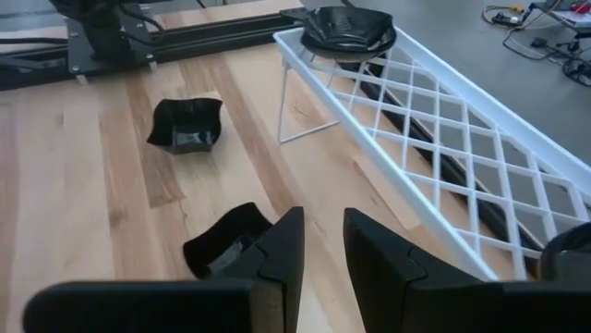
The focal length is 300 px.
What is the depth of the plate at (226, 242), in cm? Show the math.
Real size ~ 8.5 cm
Opposite edges: (188, 267), (261, 214)
Size in the image = sqrt((261 - 188)**2 + (267 - 214)**2) = 90 px
Depth = focal length * real size / size in the image = 300 * 8.5 / 90 = 28.3 cm
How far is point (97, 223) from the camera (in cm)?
32.1
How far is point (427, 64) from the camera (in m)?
0.294
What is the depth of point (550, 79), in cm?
208.1
